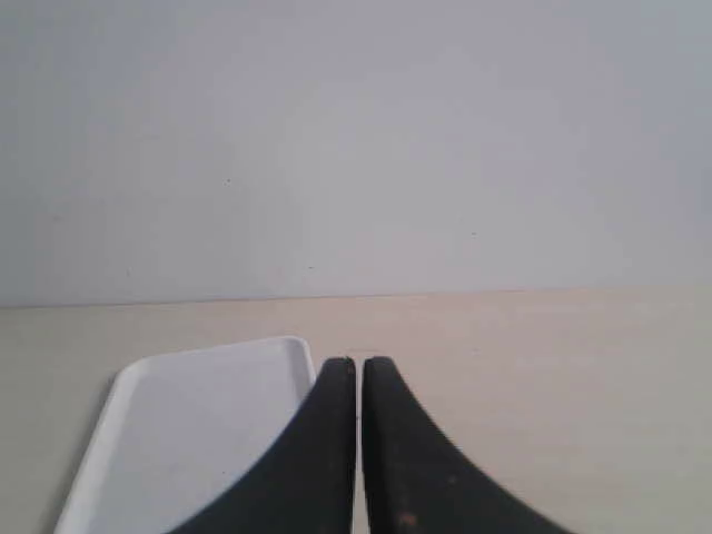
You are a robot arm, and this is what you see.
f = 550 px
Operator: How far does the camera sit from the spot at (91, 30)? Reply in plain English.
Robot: The depth at the spot at (91, 30) is 60.7 cm.
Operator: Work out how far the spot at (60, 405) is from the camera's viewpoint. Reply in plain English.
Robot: Measured from the camera, the spot at (60, 405) is 51.6 cm away.
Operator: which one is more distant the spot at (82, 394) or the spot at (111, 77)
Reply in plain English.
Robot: Of the two, the spot at (82, 394) and the spot at (111, 77), the farther is the spot at (111, 77).
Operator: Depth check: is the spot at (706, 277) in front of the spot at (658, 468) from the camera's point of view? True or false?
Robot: false
